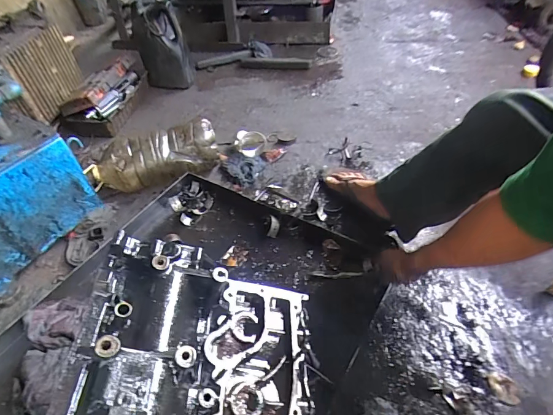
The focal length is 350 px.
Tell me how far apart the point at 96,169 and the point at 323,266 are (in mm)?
762

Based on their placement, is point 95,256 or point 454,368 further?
point 95,256

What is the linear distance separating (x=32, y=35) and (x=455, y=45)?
6.016 feet

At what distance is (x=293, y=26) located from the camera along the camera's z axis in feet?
6.24

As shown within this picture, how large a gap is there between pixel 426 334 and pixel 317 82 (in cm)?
121.7

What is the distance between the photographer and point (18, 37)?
126.2cm

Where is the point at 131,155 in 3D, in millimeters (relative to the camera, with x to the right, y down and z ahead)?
(-445, -161, 1078)

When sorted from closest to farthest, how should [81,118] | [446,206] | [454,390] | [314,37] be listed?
1. [454,390]
2. [446,206]
3. [81,118]
4. [314,37]

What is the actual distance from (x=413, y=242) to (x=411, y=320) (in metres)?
0.21

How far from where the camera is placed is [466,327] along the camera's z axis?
0.78 metres

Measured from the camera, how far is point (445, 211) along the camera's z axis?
0.79 metres

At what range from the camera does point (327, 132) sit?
1.32 metres

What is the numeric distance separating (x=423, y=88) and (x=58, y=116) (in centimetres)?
152.2

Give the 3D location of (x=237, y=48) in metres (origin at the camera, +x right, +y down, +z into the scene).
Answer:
(-0.189, -0.766, 1.701)

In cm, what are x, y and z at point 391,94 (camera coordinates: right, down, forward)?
(47.9, -47.0, 146.8)

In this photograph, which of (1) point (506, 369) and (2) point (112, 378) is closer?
(2) point (112, 378)

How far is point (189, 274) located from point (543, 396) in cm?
71.6

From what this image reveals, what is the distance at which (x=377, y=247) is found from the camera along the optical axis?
3.004ft

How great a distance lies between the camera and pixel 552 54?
40.69 inches

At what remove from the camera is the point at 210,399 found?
45.1 centimetres

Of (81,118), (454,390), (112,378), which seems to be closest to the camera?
(112,378)

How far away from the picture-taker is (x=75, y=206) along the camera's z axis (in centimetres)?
99.1

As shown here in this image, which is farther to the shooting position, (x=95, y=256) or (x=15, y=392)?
(x=95, y=256)
